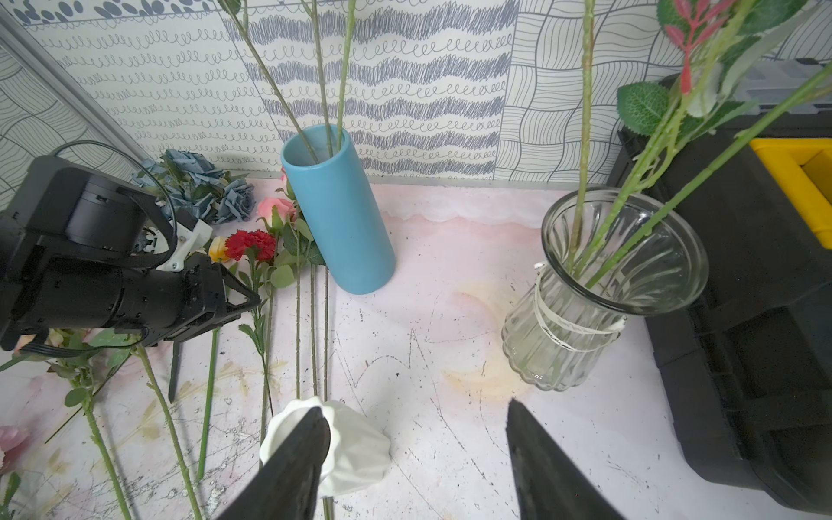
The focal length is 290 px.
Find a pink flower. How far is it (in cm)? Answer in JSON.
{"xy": [270, 203], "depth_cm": 48.4}
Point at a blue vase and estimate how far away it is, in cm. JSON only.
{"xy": [330, 186], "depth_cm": 28.7}
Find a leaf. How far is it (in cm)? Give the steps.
Location: (642, 98)
Edges: (643, 82), (643, 134)
Apparent size = 134 − 82 = 52 px
Actual size ≈ 3.4 cm
Distance from the camera = focal length × actual size / apparent size = 290 × 3.4 / 52 = 19.0 cm
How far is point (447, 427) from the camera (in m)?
0.336
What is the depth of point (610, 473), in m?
0.298
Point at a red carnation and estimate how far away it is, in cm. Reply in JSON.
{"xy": [258, 239], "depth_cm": 44.6}
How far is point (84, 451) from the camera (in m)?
0.364
